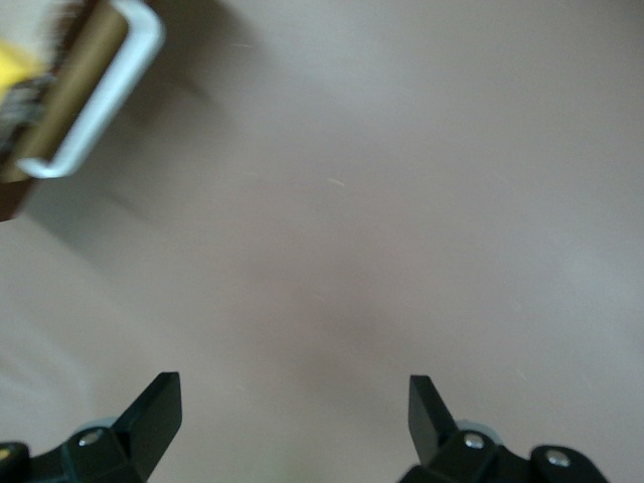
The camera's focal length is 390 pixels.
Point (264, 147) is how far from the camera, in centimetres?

46.4cm.

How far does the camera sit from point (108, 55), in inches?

11.8in.

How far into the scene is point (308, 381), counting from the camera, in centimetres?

52.4cm.

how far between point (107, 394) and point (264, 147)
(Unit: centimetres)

41.4cm.

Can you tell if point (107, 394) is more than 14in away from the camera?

Yes.

